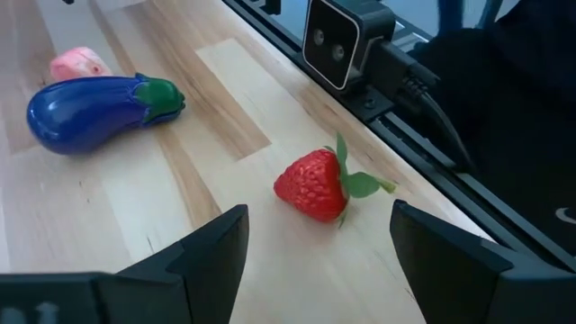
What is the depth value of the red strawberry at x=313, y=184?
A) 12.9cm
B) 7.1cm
A)
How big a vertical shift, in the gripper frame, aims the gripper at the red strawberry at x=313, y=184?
0.3cm up.
